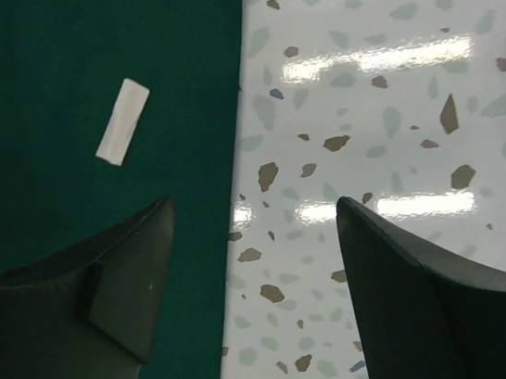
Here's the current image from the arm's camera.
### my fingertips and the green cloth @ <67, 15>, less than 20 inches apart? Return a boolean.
true

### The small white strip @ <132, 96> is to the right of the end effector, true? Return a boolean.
false

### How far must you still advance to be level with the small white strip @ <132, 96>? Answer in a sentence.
Looking down the gripper's axis, the fingertips are behind the small white strip @ <132, 96> by 145 millimetres.

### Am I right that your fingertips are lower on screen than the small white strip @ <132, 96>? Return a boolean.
True.

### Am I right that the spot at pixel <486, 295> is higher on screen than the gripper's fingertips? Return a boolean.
False.

